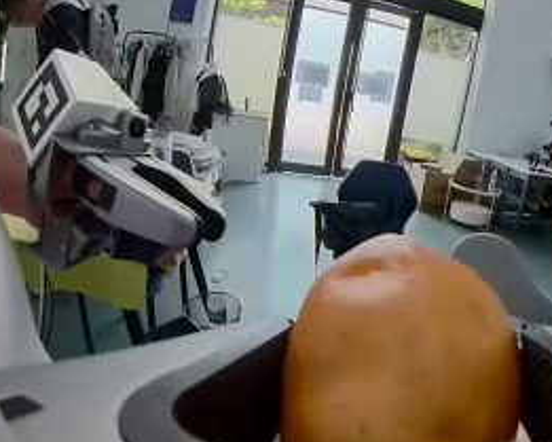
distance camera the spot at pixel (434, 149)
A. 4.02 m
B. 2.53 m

A

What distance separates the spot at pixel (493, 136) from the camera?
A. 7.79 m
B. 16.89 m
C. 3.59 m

C

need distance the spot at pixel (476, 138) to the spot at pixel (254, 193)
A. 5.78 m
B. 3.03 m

B

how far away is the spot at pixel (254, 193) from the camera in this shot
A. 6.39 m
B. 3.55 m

B

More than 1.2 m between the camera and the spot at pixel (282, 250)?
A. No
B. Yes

B

